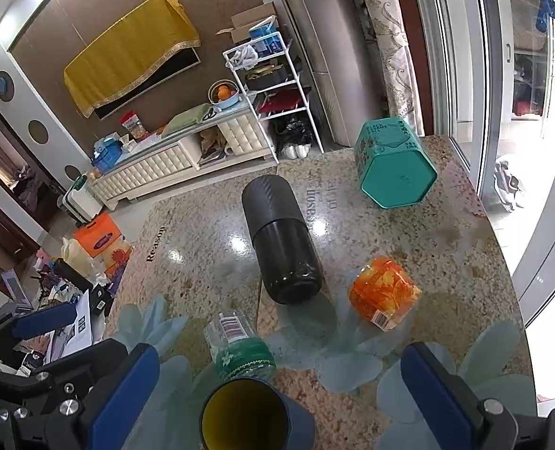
Of pixel (55, 289) and pixel (379, 142), the more distant from the viewpoint is pixel (55, 289).
From pixel (348, 356) to pixel (348, 306) it is 0.06 m.
Relative to the camera, pixel (430, 210) sits at a depth of 0.37 m.
The actual distance between pixel (430, 210) and pixel (314, 30) is close to 1.29 m.
distance from pixel (55, 289) to pixel (249, 61) is roughly 1.58 m
Of pixel (348, 306) and pixel (314, 30), the lower depth value goes to pixel (348, 306).
From the viewpoint of this photo, pixel (348, 356) is 0.28 m away.
